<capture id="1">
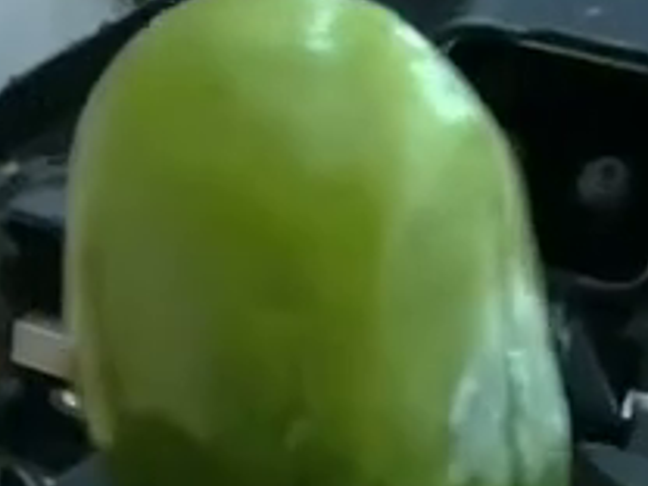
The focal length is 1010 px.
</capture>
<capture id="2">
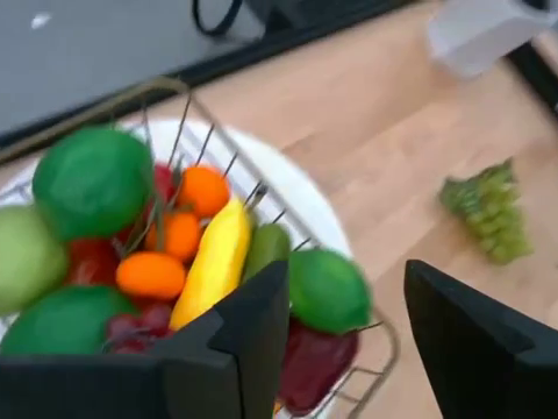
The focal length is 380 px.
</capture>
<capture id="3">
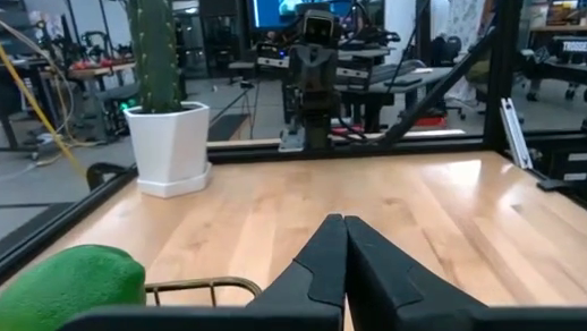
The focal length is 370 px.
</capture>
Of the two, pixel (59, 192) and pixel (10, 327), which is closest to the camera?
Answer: pixel (10, 327)
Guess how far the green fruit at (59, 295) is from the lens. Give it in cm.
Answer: approx. 14.6 centimetres
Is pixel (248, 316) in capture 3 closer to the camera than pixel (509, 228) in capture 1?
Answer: yes
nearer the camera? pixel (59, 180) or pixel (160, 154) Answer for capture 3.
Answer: pixel (160, 154)
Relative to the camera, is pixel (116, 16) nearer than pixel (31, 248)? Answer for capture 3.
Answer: no
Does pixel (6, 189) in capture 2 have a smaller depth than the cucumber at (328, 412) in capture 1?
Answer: no
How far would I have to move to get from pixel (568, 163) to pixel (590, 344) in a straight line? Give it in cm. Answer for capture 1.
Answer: approx. 3.3 centimetres
